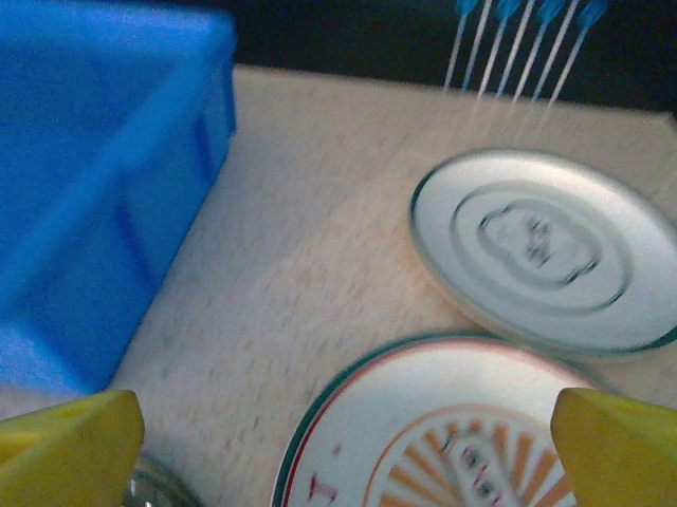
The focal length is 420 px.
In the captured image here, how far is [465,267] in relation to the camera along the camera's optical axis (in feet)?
0.881

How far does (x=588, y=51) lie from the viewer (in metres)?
0.389

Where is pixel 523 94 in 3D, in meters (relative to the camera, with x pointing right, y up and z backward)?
(0.189, 0.169, -0.425)

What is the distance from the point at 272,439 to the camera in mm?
192

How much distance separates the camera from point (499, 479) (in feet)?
0.607

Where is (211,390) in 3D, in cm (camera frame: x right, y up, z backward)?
(-6.4, -6.6, -20.6)

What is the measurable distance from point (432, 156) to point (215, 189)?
0.179 metres

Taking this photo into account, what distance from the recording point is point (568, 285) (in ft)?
0.866

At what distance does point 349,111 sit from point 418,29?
4.08 inches

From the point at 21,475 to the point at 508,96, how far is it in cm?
47.4

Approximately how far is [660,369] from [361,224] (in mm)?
195

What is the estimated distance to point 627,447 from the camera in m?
0.070

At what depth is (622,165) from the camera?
0.359 meters

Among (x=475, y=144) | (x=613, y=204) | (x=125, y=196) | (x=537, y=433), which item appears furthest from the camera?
(x=475, y=144)

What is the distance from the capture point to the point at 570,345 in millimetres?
218

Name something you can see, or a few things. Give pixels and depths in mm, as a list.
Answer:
- orange-patterned plate [445,433]: 197 mm
- bin [95,191]: 155 mm
- white plate [541,248]: 285 mm

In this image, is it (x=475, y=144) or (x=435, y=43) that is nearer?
(x=475, y=144)

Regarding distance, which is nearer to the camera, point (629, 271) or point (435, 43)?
point (629, 271)
